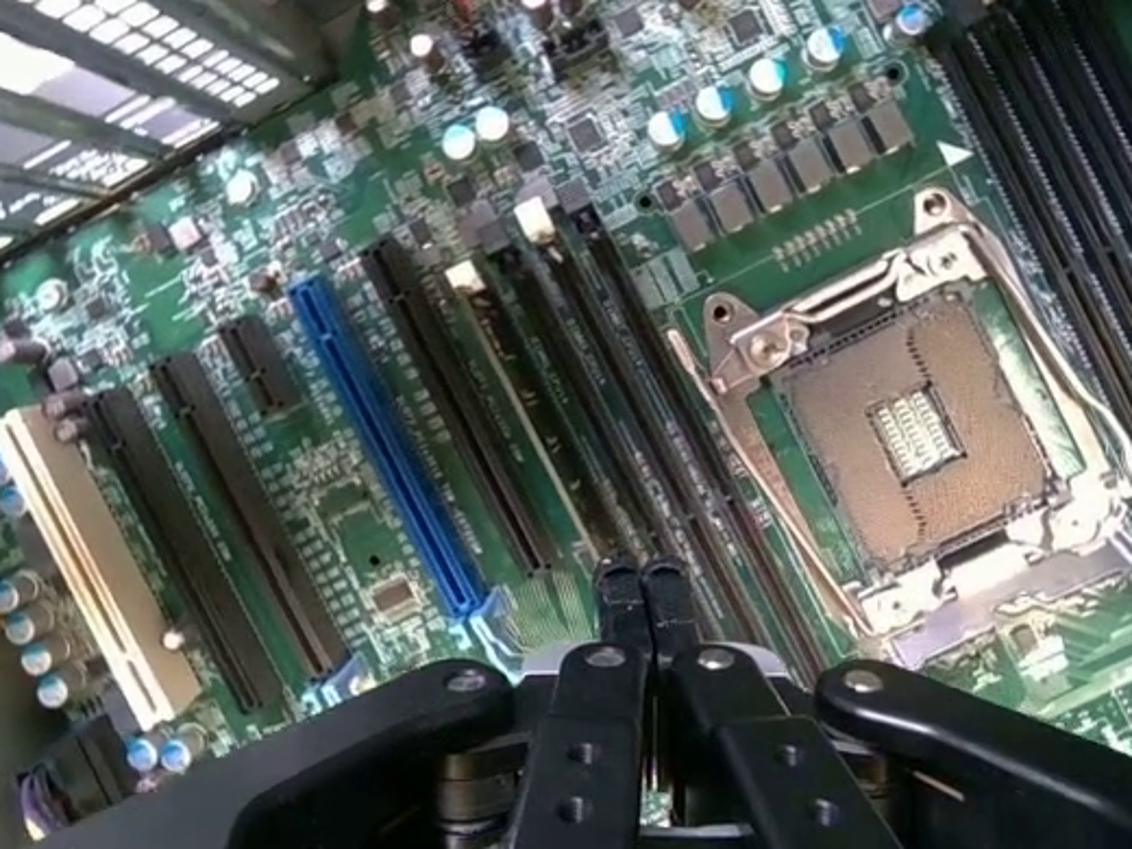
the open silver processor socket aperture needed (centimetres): 8
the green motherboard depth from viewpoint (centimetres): 20
